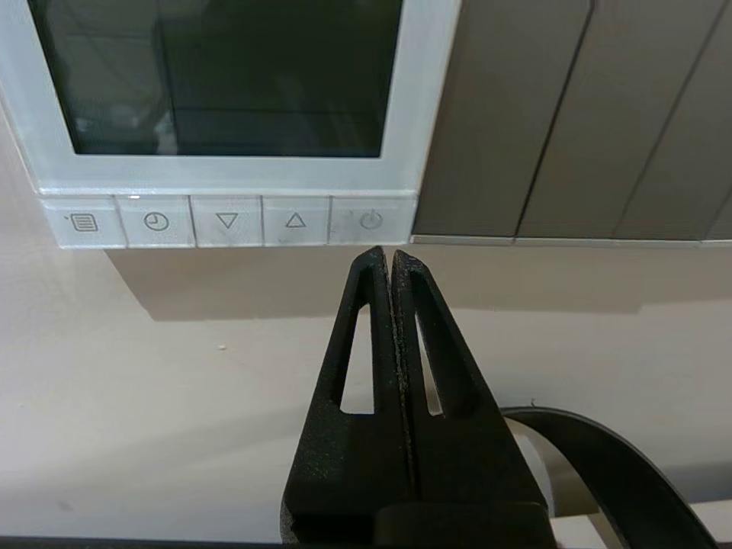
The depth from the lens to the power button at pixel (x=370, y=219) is 11.9 cm.
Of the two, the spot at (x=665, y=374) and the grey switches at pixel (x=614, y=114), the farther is the spot at (x=665, y=374).
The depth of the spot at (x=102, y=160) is 10.0 cm.
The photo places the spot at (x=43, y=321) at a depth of 14.9 cm.
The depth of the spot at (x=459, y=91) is 10.6 cm.
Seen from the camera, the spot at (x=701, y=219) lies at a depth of 13.7 cm.
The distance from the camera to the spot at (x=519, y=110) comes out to 11.0 cm.
